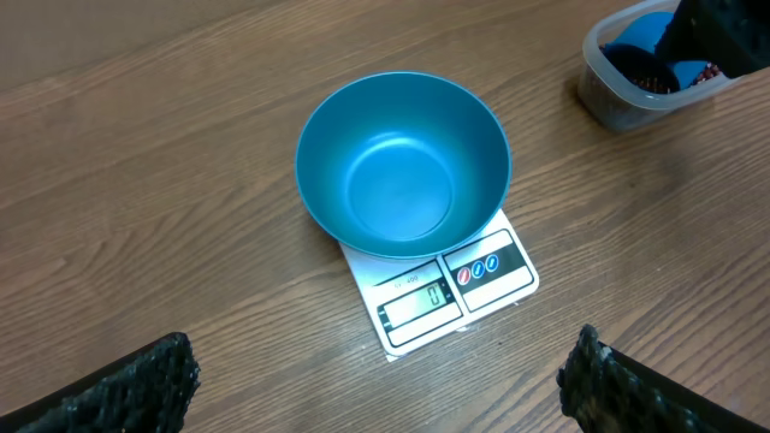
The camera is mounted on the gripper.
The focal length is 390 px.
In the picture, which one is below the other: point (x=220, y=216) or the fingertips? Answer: the fingertips
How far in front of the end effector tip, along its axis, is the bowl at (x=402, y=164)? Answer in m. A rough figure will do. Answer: 0.29 meters
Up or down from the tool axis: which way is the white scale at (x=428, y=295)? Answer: down
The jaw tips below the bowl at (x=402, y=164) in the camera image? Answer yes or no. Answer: yes
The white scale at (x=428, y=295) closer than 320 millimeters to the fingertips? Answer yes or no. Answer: yes
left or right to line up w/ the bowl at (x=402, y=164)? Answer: right
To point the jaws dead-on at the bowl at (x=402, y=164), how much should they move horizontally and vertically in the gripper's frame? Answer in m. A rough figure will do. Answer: right by 0.02 meters, then down by 0.05 meters
